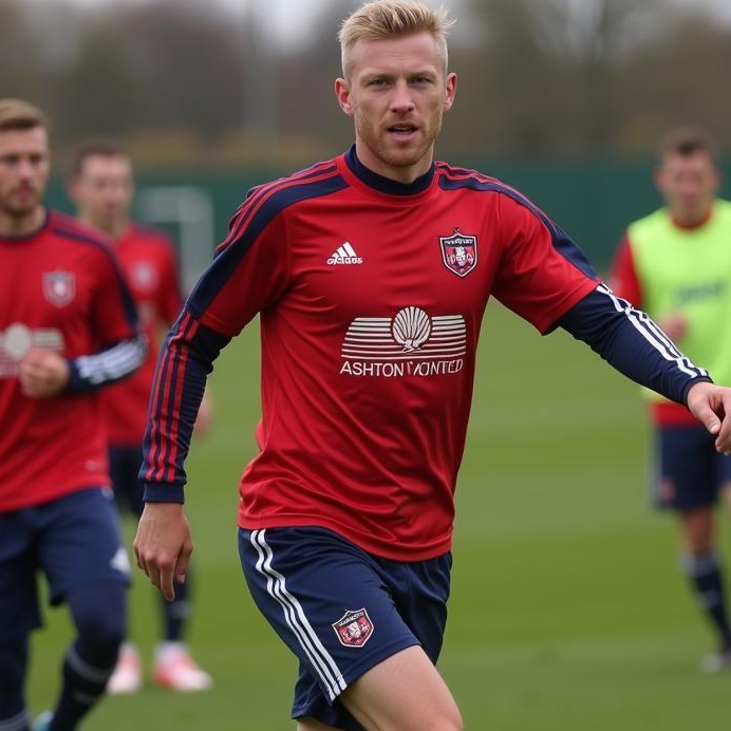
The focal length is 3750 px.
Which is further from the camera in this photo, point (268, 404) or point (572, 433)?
point (572, 433)

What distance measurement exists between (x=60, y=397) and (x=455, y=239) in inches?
170

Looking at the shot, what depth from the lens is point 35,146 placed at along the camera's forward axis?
43.0ft

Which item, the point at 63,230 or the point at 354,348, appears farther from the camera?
the point at 63,230

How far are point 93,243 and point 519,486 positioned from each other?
20856 millimetres

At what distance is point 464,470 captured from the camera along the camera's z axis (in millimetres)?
36692

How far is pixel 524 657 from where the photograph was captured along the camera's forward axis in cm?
2017

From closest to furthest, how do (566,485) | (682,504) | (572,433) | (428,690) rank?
(428,690)
(682,504)
(566,485)
(572,433)

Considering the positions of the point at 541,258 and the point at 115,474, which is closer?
the point at 541,258

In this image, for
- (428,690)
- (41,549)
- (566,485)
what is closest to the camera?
(428,690)

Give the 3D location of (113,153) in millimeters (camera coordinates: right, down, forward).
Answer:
(-1307, -1099, 19470)

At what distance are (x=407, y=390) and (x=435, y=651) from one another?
0.70 m

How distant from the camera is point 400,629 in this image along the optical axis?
331 inches

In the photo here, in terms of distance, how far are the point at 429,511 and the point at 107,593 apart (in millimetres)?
3757

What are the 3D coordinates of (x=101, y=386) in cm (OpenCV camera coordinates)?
(-92, 7, 1310)

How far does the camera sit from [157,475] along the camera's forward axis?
879cm

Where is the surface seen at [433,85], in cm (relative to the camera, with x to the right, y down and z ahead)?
(16, -66, 885)

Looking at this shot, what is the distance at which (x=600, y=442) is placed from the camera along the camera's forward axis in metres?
40.7

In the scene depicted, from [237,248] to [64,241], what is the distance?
4.75m

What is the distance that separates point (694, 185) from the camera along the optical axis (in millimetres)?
19411

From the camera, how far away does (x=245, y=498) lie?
903cm

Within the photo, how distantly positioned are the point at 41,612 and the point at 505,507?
1911 cm

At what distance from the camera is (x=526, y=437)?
1640 inches
